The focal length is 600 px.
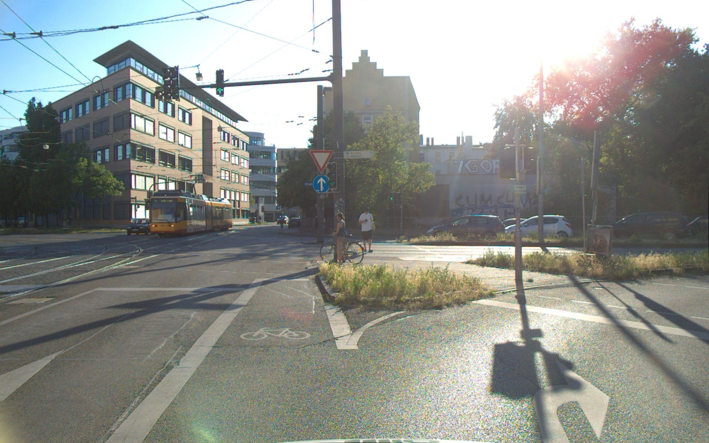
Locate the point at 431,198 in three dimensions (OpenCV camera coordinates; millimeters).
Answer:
(7180, -1910, 59693)

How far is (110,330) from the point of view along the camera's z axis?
294 inches

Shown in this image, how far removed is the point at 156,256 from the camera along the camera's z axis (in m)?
22.4

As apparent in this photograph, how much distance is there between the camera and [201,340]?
7.02 m

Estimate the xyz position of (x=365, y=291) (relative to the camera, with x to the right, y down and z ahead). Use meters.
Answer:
(0.09, 1.27, 10.82)

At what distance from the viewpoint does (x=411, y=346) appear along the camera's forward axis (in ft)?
22.2

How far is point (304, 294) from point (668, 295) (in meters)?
7.07

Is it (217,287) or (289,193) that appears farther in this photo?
(289,193)

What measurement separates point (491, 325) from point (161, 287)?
23.3 ft

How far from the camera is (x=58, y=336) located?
23.4 feet

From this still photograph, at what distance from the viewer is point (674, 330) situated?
8.00 meters

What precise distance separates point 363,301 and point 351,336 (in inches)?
115

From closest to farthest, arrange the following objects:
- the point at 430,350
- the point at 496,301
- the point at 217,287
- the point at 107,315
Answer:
the point at 430,350 → the point at 107,315 → the point at 496,301 → the point at 217,287

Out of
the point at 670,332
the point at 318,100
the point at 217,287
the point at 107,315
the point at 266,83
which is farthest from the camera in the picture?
the point at 318,100

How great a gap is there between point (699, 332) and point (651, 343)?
1.40m

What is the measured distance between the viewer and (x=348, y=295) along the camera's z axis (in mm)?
10488

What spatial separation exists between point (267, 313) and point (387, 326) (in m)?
2.01

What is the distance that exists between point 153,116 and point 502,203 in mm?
48711

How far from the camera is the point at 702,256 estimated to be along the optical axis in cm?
1700

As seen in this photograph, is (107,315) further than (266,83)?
No

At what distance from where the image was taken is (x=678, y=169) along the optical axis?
155 ft

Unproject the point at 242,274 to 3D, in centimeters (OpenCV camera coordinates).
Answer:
(-303, 138, 1537)

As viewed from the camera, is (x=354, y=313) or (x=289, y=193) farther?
(x=289, y=193)
